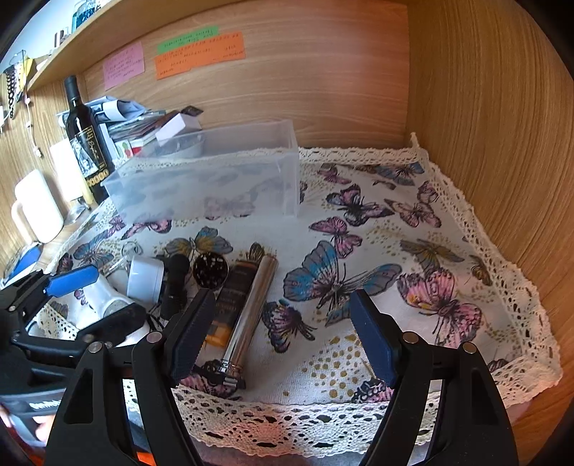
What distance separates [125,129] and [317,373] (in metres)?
0.47

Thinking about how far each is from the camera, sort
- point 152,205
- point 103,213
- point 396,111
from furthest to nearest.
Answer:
point 396,111 > point 103,213 > point 152,205

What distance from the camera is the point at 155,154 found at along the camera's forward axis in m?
0.34

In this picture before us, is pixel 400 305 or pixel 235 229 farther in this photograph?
pixel 235 229

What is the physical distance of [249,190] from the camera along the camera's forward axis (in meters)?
0.23

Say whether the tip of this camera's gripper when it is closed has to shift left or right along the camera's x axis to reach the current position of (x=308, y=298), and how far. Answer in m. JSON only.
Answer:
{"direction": "right", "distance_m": 0.020}

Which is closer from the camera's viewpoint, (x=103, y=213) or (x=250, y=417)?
(x=250, y=417)

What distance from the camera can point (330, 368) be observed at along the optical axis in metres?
0.11

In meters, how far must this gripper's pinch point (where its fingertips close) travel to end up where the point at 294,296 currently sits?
0.04

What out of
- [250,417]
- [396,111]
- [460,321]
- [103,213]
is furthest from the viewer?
[396,111]

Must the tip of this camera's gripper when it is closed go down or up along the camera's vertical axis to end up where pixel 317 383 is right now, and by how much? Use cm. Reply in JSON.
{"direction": "down", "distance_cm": 4.6}

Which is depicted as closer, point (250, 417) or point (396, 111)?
point (250, 417)

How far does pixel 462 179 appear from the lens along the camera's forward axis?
0.20 m

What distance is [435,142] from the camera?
25.2cm

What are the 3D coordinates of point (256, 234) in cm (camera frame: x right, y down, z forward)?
(-2.6, -0.4, 22.8)

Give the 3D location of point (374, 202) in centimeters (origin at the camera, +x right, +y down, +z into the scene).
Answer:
(11.4, -4.3, 25.3)

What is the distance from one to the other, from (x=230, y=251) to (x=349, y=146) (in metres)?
0.34

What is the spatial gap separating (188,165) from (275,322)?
0.17 meters

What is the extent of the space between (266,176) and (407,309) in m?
0.18

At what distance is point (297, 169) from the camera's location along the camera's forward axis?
0.686ft

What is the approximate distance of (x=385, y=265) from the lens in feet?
0.54

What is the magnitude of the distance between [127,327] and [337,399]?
13.2 cm

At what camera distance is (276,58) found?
1.021ft

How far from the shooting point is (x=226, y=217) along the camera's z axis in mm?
254

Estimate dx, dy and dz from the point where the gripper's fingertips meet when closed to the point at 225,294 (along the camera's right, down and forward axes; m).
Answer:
(-0.044, 0.007, 0.034)

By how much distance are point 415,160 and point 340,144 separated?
16.2 cm

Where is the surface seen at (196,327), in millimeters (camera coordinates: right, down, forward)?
(-35, 37, 81)
